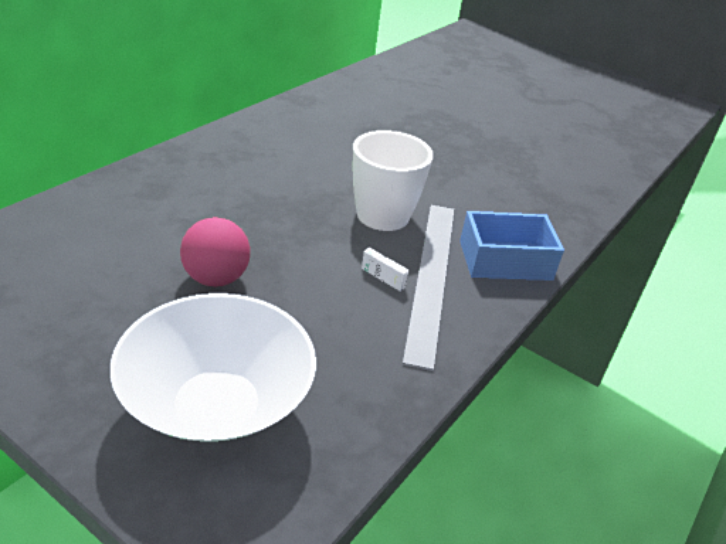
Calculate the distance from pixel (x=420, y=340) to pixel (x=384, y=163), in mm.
Roughly 253 millimeters.
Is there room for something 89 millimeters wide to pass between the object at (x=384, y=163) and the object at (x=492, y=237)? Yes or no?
No.
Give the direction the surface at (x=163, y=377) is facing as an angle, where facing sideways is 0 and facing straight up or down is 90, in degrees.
Roughly 43°.
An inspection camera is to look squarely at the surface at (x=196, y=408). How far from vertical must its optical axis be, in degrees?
Roughly 0°.
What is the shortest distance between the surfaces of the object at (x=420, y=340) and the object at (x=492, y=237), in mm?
Roughly 11 millimeters.
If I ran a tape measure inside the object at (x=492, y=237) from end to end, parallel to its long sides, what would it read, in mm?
Roughly 84 millimeters.
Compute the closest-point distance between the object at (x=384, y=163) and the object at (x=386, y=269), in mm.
Roughly 63 millimeters.
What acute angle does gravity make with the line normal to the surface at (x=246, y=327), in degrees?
Roughly 50°.
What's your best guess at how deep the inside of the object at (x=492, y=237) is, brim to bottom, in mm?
Roughly 37 millimeters.
